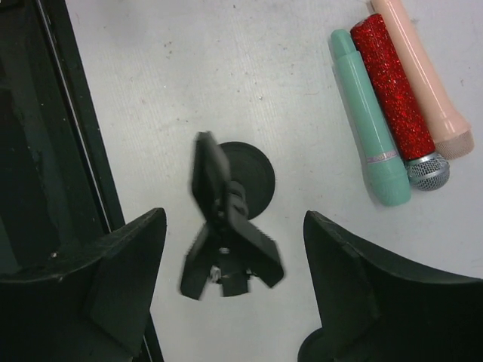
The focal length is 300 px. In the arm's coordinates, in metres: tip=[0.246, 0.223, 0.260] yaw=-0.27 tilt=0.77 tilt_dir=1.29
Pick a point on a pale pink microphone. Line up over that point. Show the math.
Pale pink microphone: at (450, 130)
Going straight down, the gripper lands at: (234, 217)
Gap right in the picture ≈ 0.263 m
Gap up in the picture ≈ 0.061 m
Picture right, in the arm's axes = (cos(yaw), sin(yaw)) = (cos(-0.27), sin(-0.27)) = (0.964, -0.267)
Picture up, in the arm's axes = (-sin(yaw), cos(yaw)) = (0.267, 0.964)
Move = gap right × picture right + gap up × picture up = 0.263 × (0.964, -0.267) + 0.061 × (0.267, 0.964) = (0.270, -0.011) m
New position = tip + move = (0.246, 0.223) + (0.270, -0.011) = (0.516, 0.212) m
Length of the move = √(0.270² + (-0.011)²) = 0.270 m
Lined up before the move (within 0.02 m)? 0.270 ≥ 0.02, so no
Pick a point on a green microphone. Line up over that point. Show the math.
Green microphone: at (386, 171)
Going straight down, the gripper lands at: (234, 217)
Gap right in the picture ≈ 0.189 m
Gap up in the picture ≈ 0.010 m
Picture right, in the arm's axes = (cos(yaw), sin(yaw)) = (cos(-0.27), sin(-0.27)) = (0.964, -0.267)
Picture up, in the arm's axes = (-sin(yaw), cos(yaw)) = (0.267, 0.964)
Move = gap right × picture right + gap up × picture up = 0.189 × (0.964, -0.267) + 0.010 × (0.267, 0.964) = (0.185, -0.041) m
New position = tip + move = (0.246, 0.223) + (0.185, -0.041) = (0.431, 0.182) m
Length of the move = √(0.185² + (-0.041)²) = 0.189 m
Lined up before the move (within 0.02 m)? 0.189 ≥ 0.02, so no
